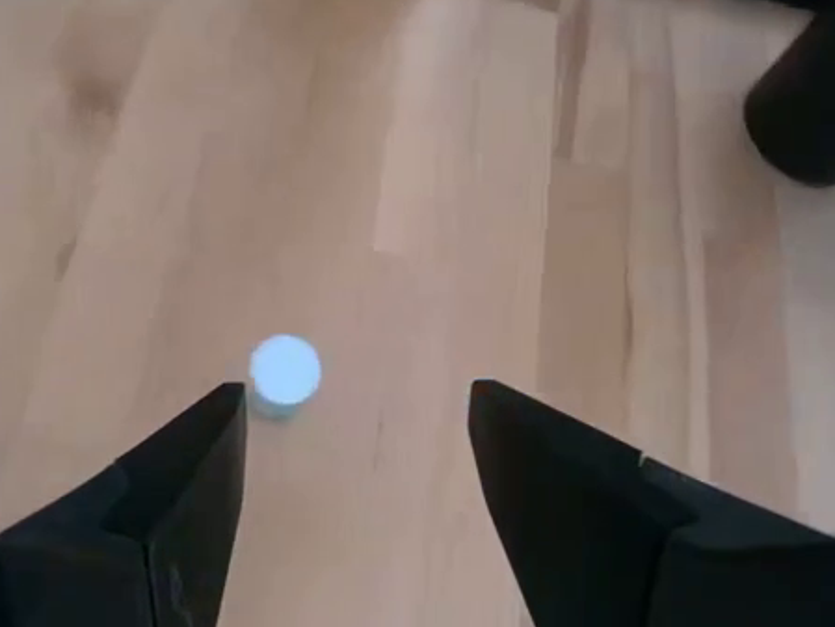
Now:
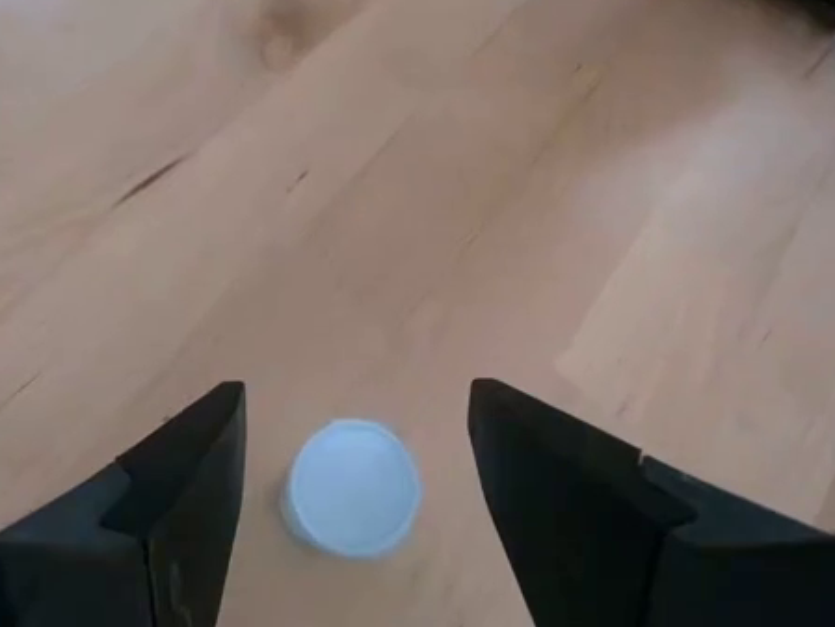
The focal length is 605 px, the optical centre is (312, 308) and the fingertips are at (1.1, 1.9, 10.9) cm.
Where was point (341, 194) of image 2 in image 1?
[196, 202]
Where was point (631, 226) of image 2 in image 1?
[384, 128]
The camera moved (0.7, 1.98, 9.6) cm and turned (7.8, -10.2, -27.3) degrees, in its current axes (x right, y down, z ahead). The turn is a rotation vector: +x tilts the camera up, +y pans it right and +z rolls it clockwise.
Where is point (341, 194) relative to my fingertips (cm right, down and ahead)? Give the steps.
In image 1: (196, 202)
Lens distortion: small
With the camera's turn undone = (196, 202) rotated by (-7.8, 10.2, 27.3) degrees = (343, 268)
Parallax in y = 268 - 194 = 74 px
Pixels from centre = 268 - 308 = -40 px
Depth = (focal length * move down - pixels from centre * move ahead) / parallax = (605 * 1.98 - (-40) * 9.6) / 74 = (1197.9 - (-384)) / 74 = 1581.9 / 74 = 21.4 cm
Right of the camera = (x - centre x) * depth / focal length = (341 - 312) * 21.4 / 605 = 1.0 cm
Down from the camera = (y - centre y) * depth / focal length = (194 - 308) * 21.4 / 605 = -4.0 cm
Offset = (right, down, depth) - fingertips = (1.0, -4.0, 21.4) - (1.1, 1.9, 10.9) = (-0.1, -5.9, 10.5) cm
Between the fingers? no
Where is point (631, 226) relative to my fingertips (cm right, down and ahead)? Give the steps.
In image 1: (384, 128)
Lens distortion: small
With the camera's turn undone = (384, 128) rotated by (-7.8, 10.2, 27.3) degrees = (548, 285)
Parallax in x = 548 - 631 = -83 px
Pixels from centre = 548 - 312 = 236 px
Depth = (focal length * move right - pixels from centre * move ahead) / parallax = (605 * 0.7 - 236 * 9.6) / (-83) = (423.5 - 2265.6) / (-83) = -1842.1 / (-83) = 22.2 cm
Right of the camera ≈ 11.8 cm
Down from the camera ≈ -3.1 cm
Offset = (right, down, depth) - fingertips = (11.8, -3.1, 22.2) - (1.1, 1.9, 10.9) = (10.7, -5.0, 11.3) cm
Between the fingers? no
